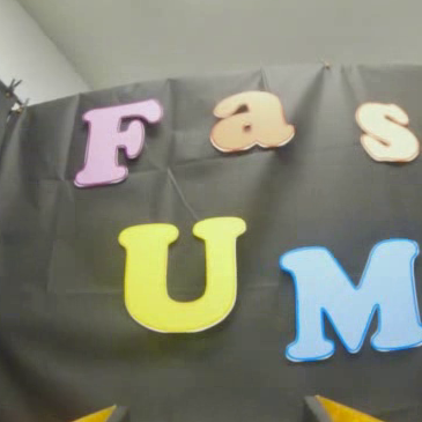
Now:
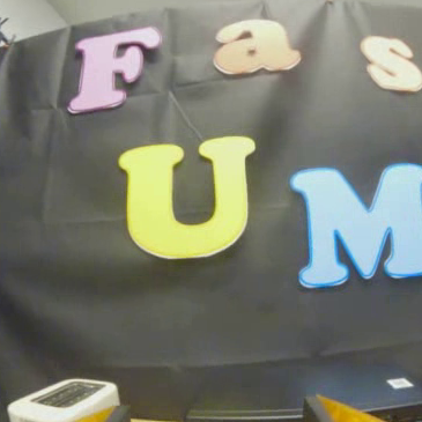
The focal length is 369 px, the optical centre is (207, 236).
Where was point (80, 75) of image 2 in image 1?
[85, 148]
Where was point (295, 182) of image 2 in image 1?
[284, 261]
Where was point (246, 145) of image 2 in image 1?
[238, 225]
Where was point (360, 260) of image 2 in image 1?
[346, 336]
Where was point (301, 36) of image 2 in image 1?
[296, 108]
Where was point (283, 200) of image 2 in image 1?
[273, 280]
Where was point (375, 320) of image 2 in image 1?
[361, 390]
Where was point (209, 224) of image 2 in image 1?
[200, 302]
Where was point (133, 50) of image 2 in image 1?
[136, 124]
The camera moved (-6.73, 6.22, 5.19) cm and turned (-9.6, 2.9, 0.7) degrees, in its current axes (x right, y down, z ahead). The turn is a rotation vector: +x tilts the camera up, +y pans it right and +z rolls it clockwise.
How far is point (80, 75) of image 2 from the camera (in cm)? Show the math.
Same point in image 1: (85, 148)
Lens distortion: too large to triangulate
Estimated depth ~ 107.5 cm
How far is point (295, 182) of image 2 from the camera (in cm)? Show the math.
Same point in image 1: (284, 261)
Lens distortion: too large to triangulate
Estimated depth ~ 89.9 cm
